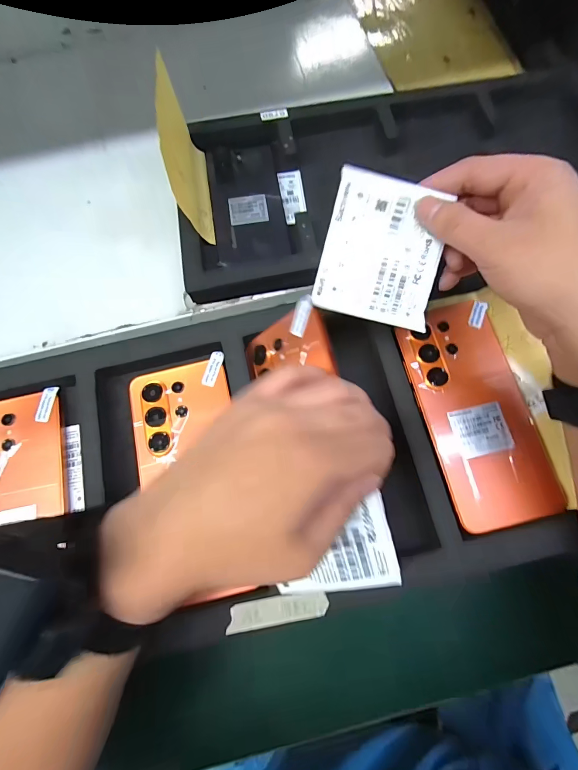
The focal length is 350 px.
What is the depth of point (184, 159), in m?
0.332
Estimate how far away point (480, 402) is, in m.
0.263
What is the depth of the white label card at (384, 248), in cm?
22.2
